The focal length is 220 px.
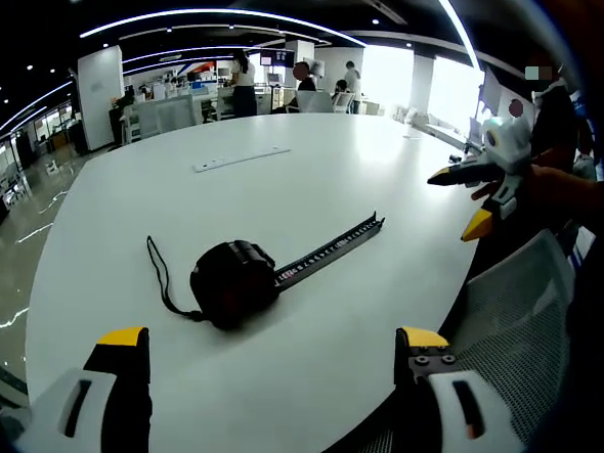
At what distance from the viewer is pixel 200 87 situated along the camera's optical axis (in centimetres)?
346.0

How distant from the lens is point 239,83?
2416 mm

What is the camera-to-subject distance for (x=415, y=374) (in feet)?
0.20

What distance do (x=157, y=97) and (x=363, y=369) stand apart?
18.115ft

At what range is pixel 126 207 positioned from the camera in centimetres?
35.1

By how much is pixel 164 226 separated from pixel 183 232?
46mm

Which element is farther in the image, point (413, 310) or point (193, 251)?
point (193, 251)

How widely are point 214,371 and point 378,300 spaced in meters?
0.21

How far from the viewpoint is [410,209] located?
44.6 cm

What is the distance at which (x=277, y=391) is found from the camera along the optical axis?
0.16 m

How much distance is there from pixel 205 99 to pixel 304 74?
5.335ft

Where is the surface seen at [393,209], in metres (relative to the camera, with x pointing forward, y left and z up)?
(0.436, -0.197, 0.038)

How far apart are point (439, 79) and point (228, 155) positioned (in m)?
5.34

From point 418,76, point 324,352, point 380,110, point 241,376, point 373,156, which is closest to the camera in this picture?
point 241,376

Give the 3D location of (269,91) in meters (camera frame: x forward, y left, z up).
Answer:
(3.214, 0.511, 2.357)

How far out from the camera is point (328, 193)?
450 mm

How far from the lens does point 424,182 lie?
594mm

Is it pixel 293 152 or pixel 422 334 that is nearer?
pixel 422 334

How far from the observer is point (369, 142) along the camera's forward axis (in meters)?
0.85

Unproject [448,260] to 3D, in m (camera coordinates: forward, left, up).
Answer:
(0.327, -0.271, -0.059)

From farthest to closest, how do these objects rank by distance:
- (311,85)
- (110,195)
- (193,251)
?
(311,85), (110,195), (193,251)

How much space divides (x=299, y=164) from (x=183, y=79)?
20.903 ft
